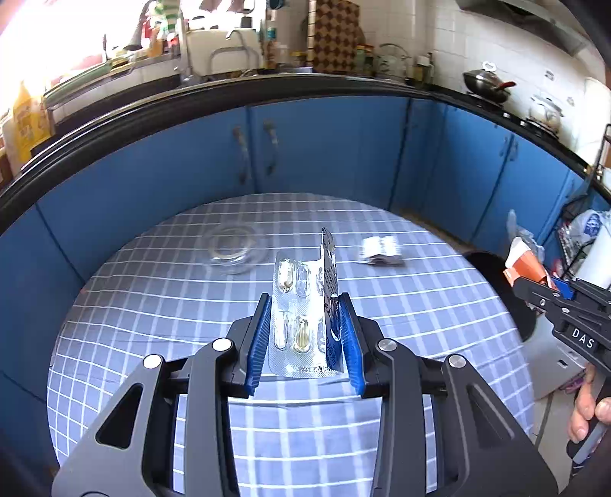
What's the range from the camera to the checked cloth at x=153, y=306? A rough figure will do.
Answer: That's 9 inches.
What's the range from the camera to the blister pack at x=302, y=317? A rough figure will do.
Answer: That's 4 inches.
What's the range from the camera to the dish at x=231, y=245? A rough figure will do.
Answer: That's 12 inches.
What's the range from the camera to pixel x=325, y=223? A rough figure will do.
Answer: That's 13 inches.
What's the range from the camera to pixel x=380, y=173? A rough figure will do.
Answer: That's 33 inches.
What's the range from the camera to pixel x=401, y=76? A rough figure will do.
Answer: That's 40 inches.
